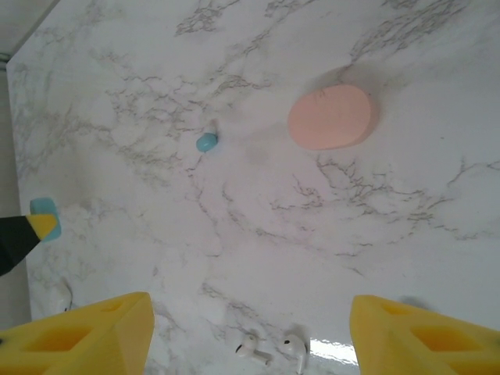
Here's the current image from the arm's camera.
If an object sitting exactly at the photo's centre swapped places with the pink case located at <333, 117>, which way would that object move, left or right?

Right.

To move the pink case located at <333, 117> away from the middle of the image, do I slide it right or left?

Right.

